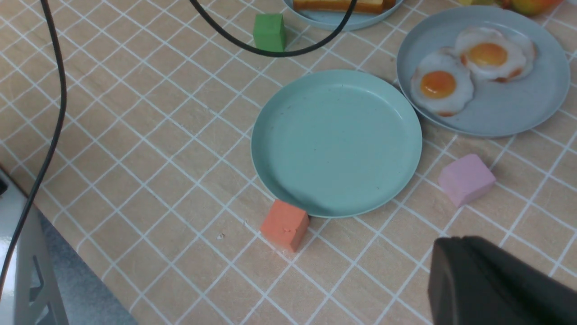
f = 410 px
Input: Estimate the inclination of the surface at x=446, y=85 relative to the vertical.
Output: About 83°.
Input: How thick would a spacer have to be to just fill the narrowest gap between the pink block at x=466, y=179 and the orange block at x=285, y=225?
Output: About 5.4 inches.
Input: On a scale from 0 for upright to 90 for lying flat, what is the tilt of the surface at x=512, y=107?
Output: About 87°.
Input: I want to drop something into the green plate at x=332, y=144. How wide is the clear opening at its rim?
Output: About 6.9 inches.
